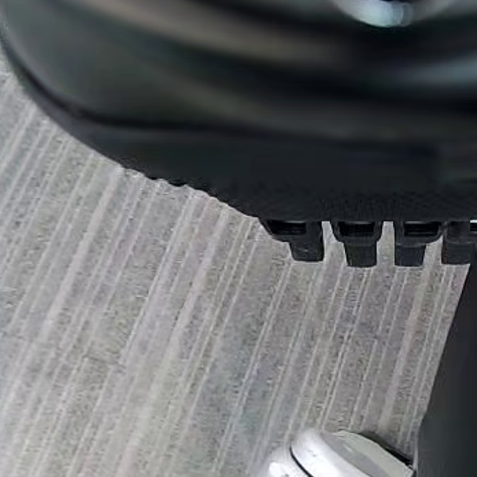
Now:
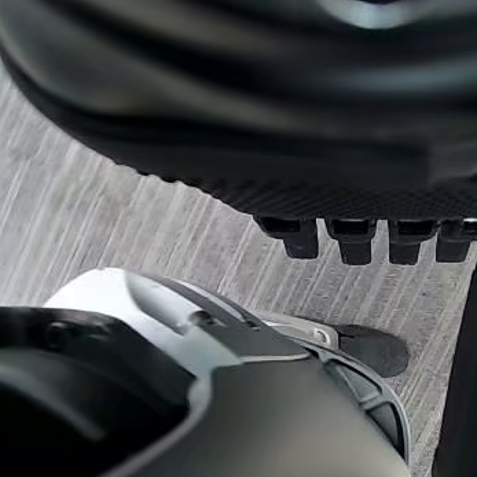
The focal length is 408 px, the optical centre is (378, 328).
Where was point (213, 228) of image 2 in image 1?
[216, 372]
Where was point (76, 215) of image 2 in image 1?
[59, 383]
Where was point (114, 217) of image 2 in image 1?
[104, 379]
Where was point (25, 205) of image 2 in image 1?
out of view
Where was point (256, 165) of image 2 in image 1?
on the gripper
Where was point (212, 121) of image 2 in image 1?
on the gripper
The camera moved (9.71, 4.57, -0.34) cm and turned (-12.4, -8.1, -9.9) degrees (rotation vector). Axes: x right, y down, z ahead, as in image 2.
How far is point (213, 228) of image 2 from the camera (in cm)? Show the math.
Same point in image 1: (216, 372)
Lens distortion: small
Corrected for the turn = (216, 372) rotated by (12.4, 8.1, 9.9) degrees = (281, 261)
Disparity in x = 281 - 213 = 68 px
Pixels from centre = 281 - 378 = -97 px
Depth = (focal length * move right - pixels from centre * move ahead) / disparity = (408 * 9.71 - (-97) * (-0.34)) / 68 = (3961.68 - 32.98) / 68 = 3928.7 / 68 = 57.8 cm
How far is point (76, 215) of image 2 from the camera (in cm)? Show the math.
Same point in image 1: (59, 383)
Lens distortion: small
Corrected for the turn = (59, 383) rotated by (12.4, 8.1, 9.9) degrees = (144, 247)
Disparity in x = 144 - 76 = 68 px
Pixels from centre = 144 - 378 = -234 px
Depth = (focal length * move right - pixels from centre * move ahead) / disparity = (408 * 9.71 - (-234) * (-0.34)) / 68 = (3961.68 - 79.56) / 68 = 3882.12 / 68 = 57.1 cm
